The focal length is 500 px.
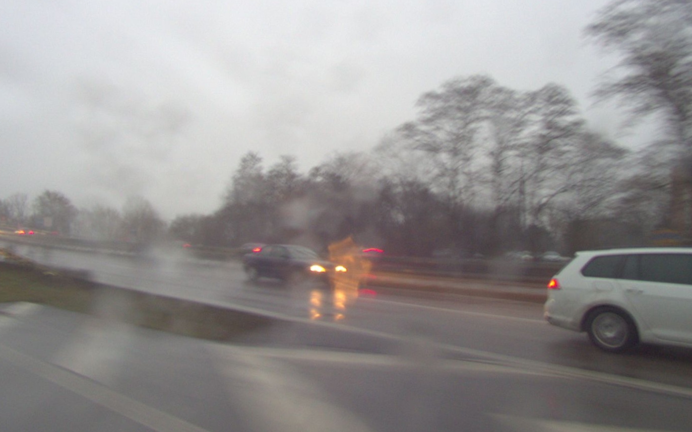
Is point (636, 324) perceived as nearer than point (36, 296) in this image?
Yes

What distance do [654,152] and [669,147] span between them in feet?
2.54

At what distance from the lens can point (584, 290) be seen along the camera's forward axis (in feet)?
23.2

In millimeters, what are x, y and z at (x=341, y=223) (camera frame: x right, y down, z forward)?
(-500, 735, 51023)

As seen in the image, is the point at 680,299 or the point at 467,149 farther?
the point at 467,149

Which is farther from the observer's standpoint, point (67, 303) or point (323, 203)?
point (323, 203)

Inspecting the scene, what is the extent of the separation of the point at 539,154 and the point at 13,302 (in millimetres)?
37524

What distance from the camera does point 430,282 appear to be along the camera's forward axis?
17.0m

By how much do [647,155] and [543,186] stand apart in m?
12.6

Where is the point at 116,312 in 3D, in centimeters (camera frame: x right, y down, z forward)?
(-517, 212, 1115)

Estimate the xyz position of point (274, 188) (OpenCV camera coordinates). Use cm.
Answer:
(-986, -371, 6879)

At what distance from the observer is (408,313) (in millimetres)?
11927

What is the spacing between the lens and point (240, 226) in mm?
69118

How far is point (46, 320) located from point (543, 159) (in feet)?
124

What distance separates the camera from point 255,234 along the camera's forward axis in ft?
213

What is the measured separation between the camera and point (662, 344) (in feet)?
20.7

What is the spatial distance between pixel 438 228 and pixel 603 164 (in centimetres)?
1574

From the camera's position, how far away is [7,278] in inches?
789

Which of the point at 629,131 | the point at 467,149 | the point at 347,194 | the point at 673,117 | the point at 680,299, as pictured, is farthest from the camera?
the point at 347,194

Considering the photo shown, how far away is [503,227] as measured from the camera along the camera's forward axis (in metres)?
8.15

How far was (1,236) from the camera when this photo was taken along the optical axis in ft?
218

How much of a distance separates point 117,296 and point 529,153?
35678 millimetres

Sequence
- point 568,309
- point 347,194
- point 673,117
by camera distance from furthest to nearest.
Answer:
point 347,194 > point 673,117 > point 568,309
